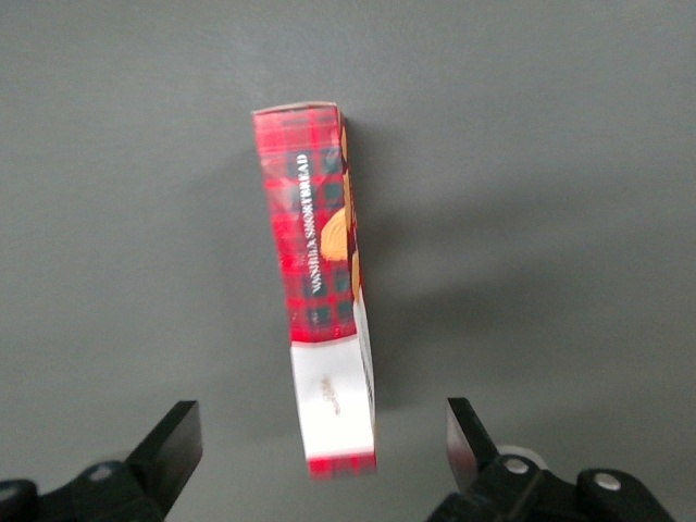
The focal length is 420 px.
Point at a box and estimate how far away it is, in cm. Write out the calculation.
Position in the image: (319, 250)
Edges: (295, 103), (348, 471)
Size in pixels = sqrt((348 - 295)^2 + (471 - 103)^2) = 372 px
Actual size: about 20.5 cm
Depth = focal length * actual size / size in pixels = 420 * 20.5 / 372 = 23.1 cm
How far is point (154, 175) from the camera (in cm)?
30.7
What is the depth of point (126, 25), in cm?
28.2
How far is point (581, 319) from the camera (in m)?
0.332
